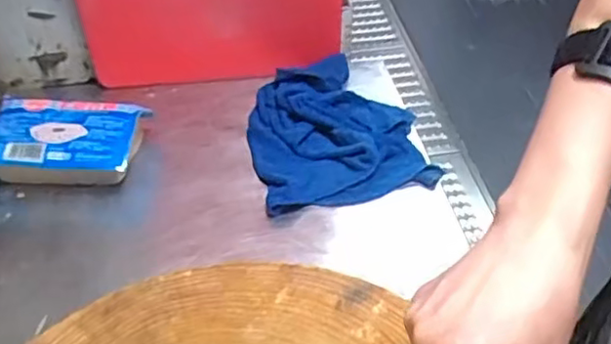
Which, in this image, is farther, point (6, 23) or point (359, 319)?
point (6, 23)

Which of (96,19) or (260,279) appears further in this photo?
(96,19)

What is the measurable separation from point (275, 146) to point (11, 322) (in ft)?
0.996

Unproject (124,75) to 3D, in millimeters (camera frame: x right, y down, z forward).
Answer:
(-217, -115, 806)

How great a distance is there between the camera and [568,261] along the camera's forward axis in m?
0.292

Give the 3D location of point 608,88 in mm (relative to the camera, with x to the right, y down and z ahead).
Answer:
(158, -44, 323)

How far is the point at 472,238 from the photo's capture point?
1565 millimetres

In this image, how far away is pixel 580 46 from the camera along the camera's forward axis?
0.347 m

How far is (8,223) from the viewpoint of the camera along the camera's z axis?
63.2 cm

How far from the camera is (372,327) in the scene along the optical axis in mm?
427

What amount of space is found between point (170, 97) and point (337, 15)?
0.236 m

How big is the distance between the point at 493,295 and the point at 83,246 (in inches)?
17.40

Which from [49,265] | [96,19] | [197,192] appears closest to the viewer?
[49,265]

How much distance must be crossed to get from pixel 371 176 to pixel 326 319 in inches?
10.27

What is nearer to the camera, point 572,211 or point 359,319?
point 572,211

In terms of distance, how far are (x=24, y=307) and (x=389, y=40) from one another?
1771mm

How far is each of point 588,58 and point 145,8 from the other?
0.543 meters

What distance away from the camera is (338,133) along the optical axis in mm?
700

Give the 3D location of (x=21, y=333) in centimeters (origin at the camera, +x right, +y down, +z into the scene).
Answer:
(-23.8, 13.7, 55.5)

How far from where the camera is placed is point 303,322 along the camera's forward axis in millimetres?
431

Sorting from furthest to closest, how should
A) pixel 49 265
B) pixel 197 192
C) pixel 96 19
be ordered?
pixel 96 19 > pixel 197 192 > pixel 49 265

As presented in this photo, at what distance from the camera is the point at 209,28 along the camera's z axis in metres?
0.798

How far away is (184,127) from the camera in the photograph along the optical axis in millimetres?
749
